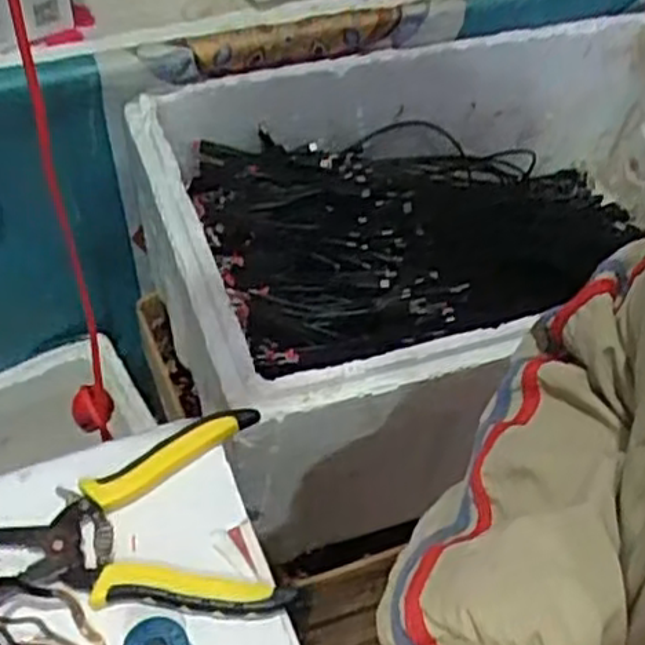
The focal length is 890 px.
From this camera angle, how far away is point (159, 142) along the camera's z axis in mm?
689

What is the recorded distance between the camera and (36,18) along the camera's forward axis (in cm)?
67.0

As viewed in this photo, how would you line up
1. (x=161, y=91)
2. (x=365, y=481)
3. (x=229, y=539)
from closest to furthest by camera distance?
(x=229, y=539) < (x=365, y=481) < (x=161, y=91)

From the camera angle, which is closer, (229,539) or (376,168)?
(229,539)

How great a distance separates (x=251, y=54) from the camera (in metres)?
0.743

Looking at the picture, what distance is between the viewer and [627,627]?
1.038 feet

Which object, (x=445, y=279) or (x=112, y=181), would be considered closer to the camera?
(x=445, y=279)

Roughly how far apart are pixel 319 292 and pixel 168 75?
227 millimetres

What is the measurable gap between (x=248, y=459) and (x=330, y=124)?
362 mm

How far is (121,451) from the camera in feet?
1.674

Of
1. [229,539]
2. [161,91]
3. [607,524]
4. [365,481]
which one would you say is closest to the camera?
[607,524]

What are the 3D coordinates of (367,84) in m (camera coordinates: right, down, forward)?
(0.040, -0.210, 0.796)

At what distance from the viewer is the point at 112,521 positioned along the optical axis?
475mm

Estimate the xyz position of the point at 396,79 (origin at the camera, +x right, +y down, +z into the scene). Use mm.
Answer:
(66, -217, 803)

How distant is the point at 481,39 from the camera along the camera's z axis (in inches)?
32.33

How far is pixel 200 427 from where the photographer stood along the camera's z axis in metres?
0.499

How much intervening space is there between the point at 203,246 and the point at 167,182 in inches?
2.91

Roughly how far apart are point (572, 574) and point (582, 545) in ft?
0.044

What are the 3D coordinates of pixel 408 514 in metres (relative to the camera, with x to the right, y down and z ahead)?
(0.071, 0.158, 0.725)

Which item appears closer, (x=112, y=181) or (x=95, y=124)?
(x=95, y=124)

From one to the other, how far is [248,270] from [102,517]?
0.242m

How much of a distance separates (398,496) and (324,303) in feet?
0.565

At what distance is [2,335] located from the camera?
0.875 meters
